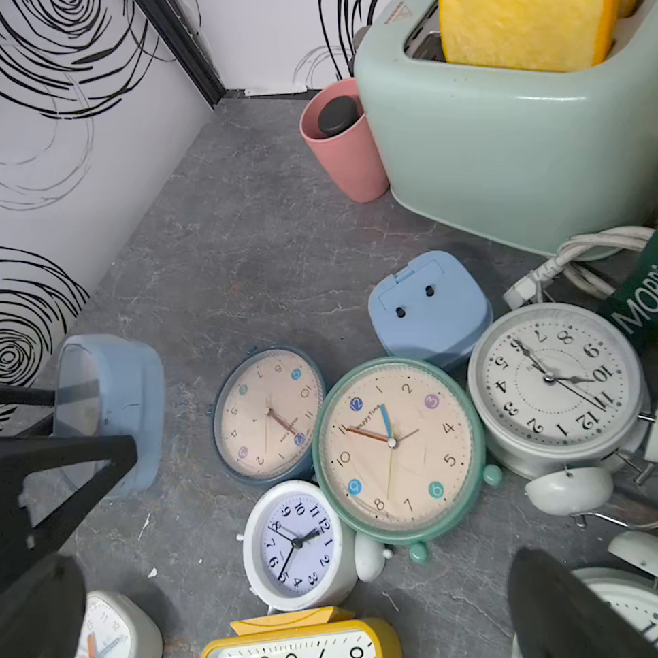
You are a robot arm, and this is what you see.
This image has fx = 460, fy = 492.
Query: How far do the fingertips need to slide left or right to match up with the toaster at 528,158 in mm? Answer in JSON. Positive means left.
Result: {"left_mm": -156}
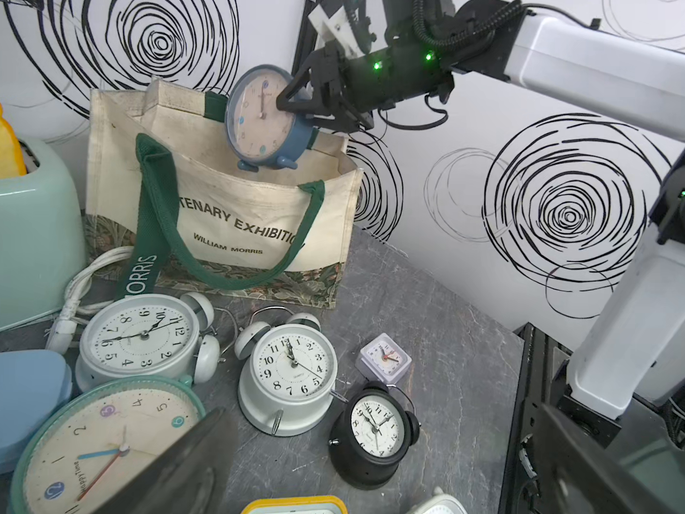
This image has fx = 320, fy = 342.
Query: How far do the fingertips need to slide left or right to match up with the blue alarm clock at 270,134 in mm? Answer in JSON. Count left as positive.
Result: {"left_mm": 152}
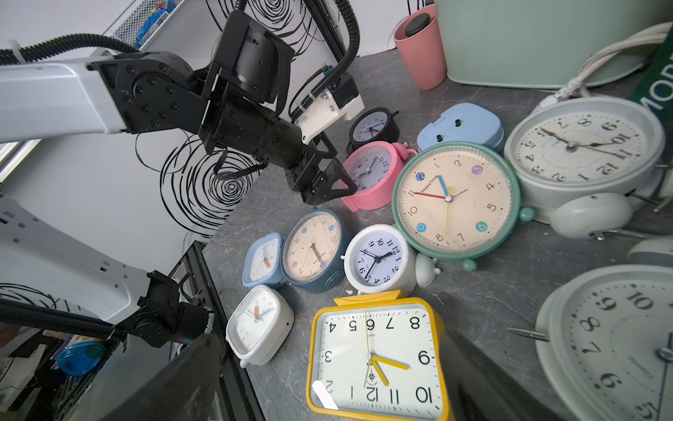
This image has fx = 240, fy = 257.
Query: How far do the fingertips need to slide left or right to match up with the pink alarm clock at 375,164 in mm? Answer in JSON. Use signs: + is left.
Result: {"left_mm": -72}
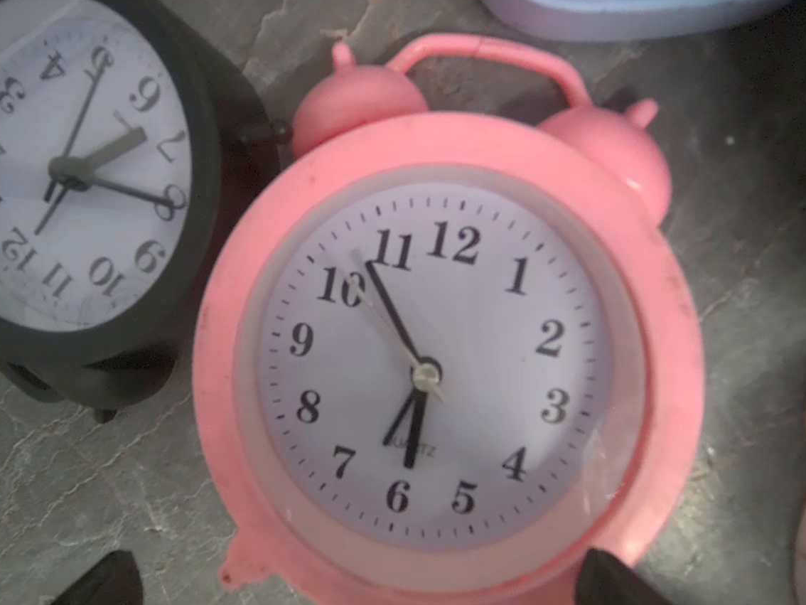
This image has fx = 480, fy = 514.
Query: How far do the fingertips need to slide left or right to match up with the pink alarm clock at 448,339 in mm? Answer in JSON. Use signs: + is left.
Result: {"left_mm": -18}
